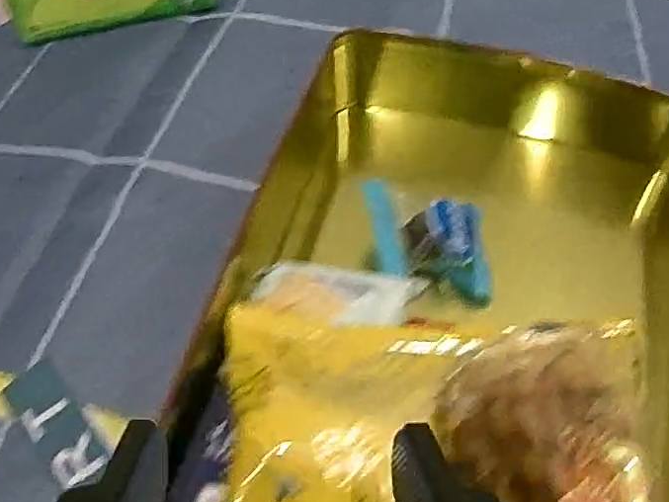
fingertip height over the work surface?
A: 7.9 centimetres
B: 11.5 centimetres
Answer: A: 7.9 centimetres
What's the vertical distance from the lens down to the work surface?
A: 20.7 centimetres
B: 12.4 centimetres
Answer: A: 20.7 centimetres
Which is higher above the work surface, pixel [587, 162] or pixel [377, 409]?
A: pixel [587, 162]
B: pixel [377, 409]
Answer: B: pixel [377, 409]
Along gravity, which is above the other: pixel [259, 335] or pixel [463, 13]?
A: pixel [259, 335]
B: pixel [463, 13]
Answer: A: pixel [259, 335]
